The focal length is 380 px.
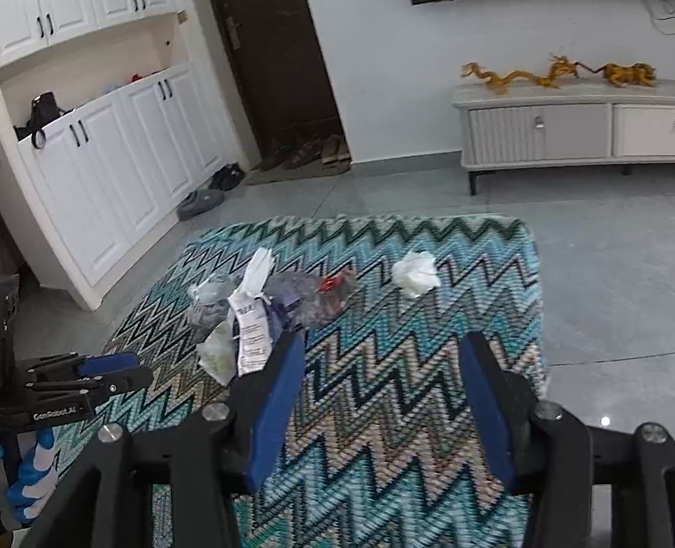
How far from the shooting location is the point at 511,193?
1.373 meters

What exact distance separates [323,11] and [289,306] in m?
1.584

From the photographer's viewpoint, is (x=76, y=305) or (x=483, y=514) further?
(x=76, y=305)

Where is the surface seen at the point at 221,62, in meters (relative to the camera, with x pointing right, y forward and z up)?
(-0.862, 2.250, 1.457)

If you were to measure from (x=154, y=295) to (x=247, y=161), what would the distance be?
2232 mm

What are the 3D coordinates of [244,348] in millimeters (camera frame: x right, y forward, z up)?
(-96, 374, -77)

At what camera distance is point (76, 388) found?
21.4 cm

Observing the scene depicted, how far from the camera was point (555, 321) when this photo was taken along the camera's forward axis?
2.799 feet

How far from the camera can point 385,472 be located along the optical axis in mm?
270

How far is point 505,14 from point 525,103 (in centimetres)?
43.9

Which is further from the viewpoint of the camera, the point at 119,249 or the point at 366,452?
the point at 119,249

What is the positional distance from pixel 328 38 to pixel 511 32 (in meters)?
0.828

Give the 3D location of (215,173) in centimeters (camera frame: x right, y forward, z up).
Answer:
(-89.1, 253.3, 70.0)

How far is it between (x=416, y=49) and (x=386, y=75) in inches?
7.53

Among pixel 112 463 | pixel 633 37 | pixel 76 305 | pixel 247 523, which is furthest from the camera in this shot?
pixel 76 305

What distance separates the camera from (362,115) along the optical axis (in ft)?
5.583

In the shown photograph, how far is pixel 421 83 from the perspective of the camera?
1.479m

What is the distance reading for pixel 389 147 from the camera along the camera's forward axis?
69.33 inches

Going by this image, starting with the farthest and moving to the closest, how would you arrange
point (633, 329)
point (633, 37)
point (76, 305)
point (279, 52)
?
point (279, 52) → point (76, 305) → point (633, 37) → point (633, 329)

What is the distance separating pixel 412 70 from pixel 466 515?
65.16 inches

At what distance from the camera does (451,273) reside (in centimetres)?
43.2

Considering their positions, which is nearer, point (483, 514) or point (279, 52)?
point (483, 514)

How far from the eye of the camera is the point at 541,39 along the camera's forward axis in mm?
1152
